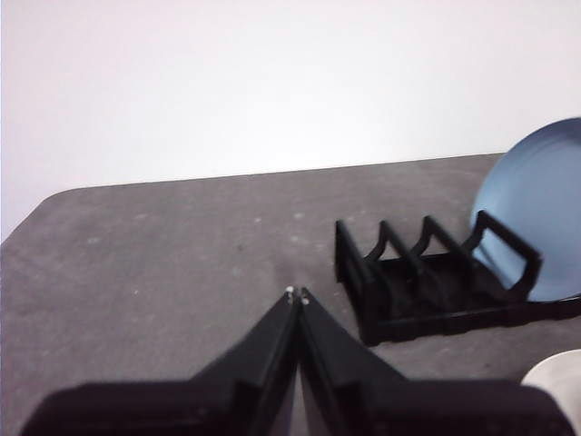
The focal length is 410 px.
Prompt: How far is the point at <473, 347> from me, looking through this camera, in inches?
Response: 15

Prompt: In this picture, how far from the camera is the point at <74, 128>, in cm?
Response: 73

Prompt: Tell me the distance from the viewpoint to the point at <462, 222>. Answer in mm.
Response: 609

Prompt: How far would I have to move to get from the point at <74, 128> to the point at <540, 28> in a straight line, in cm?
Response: 86

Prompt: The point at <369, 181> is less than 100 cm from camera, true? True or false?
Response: true

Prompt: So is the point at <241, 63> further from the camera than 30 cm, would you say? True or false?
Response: true

